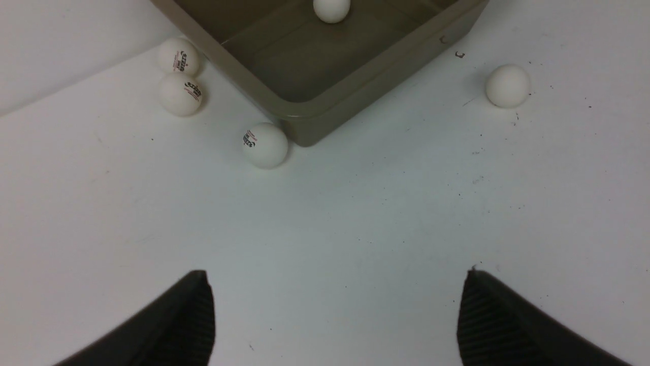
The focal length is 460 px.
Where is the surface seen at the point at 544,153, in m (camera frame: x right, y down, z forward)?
(0.208, -0.034, 0.442)

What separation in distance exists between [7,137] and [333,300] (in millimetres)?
328

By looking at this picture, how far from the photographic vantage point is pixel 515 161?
0.435 metres

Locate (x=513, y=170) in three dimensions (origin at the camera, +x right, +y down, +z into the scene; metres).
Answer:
(0.174, -0.018, 0.430)

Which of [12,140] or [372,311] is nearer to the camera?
[372,311]

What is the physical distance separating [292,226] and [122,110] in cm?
20.4

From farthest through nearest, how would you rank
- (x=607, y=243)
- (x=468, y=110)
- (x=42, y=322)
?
(x=468, y=110), (x=607, y=243), (x=42, y=322)

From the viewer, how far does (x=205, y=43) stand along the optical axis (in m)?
0.366

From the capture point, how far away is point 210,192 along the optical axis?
1.306 feet

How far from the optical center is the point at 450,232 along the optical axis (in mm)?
392

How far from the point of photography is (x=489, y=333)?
0.329ft

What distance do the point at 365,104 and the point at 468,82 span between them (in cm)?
13.1

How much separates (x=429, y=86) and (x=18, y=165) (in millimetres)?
395

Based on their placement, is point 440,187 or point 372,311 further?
point 440,187

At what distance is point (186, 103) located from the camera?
1.373 feet

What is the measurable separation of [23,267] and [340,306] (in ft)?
0.808

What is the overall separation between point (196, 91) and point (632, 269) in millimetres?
407

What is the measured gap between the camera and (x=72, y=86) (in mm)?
451

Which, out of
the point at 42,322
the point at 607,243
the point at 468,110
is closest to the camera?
the point at 42,322

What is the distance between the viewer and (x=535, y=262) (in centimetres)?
38.2

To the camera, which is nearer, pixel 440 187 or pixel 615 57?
pixel 440 187

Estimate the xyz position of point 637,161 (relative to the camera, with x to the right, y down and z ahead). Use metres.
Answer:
(0.299, -0.027, 0.444)

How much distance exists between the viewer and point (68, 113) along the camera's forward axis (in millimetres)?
434
